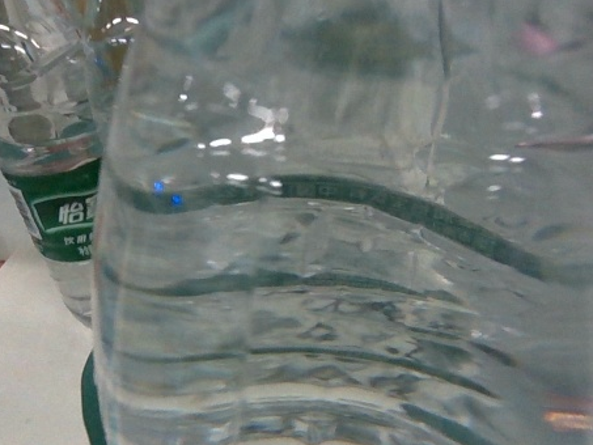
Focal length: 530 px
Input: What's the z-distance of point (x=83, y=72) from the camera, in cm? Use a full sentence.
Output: The range from the camera to point (x=83, y=72) is 22.2 cm.
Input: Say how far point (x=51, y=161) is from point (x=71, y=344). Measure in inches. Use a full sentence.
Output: Between point (x=51, y=161) and point (x=71, y=344), the distance is 5.0 in.
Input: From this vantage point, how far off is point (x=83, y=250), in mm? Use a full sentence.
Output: Point (x=83, y=250) is at a depth of 262 mm.
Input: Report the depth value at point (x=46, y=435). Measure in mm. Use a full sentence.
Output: Point (x=46, y=435) sits 259 mm from the camera.
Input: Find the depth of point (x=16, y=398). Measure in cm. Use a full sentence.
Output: Point (x=16, y=398) is at a depth of 27.9 cm.
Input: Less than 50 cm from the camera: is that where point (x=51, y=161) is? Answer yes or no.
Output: yes
